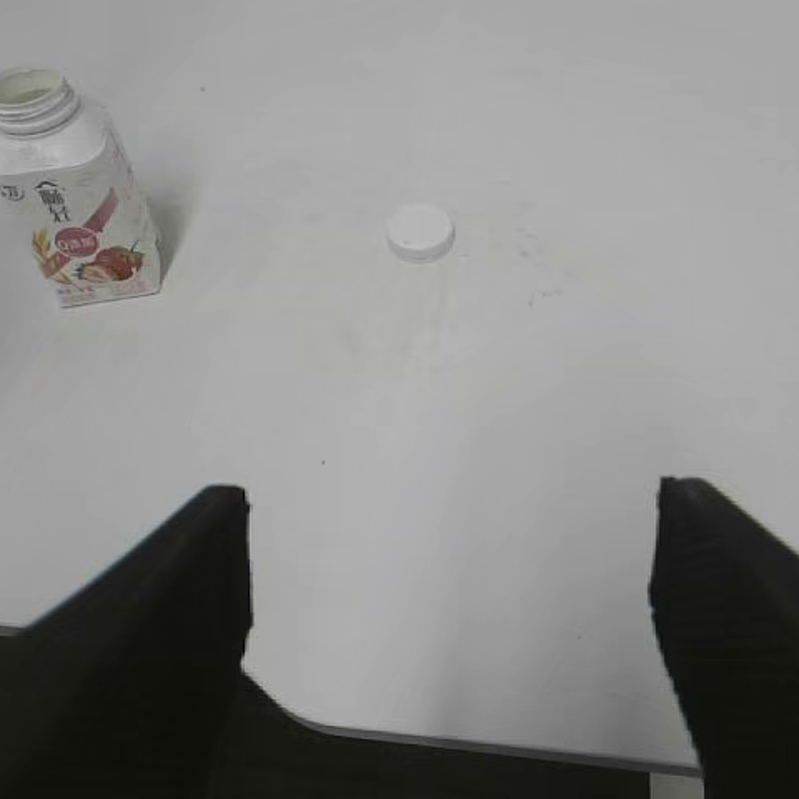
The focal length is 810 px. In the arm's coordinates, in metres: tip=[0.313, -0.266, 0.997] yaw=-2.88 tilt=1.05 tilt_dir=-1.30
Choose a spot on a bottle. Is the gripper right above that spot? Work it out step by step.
Bottle: pixel (55, 162)
Going straight down, the gripper lands at: (456, 796)
Offset right in the picture ≈ -0.183 m
Offset up in the picture ≈ 0.259 m
Picture right, in the arm's axes = (cos(yaw), sin(yaw)) = (cos(-2.88), sin(-2.88)) = (-0.966, -0.259)
Picture up, in the arm's axes = (-sin(yaw), cos(yaw)) = (0.259, -0.966)
Move = offset right * picture right + offset up * picture up = -0.183 * (-0.966, -0.259) + 0.259 * (0.259, -0.966) = (0.244, -0.203) m
Goal = tip + move = (0.313, -0.266) + (0.244, -0.203) = (0.557, -0.469) m
Length of the move = sqrt(0.244^2 + (-0.203)^2) = 0.317 m
Lined up (within 0.02 m)? 0.317 >= 0.02, so no
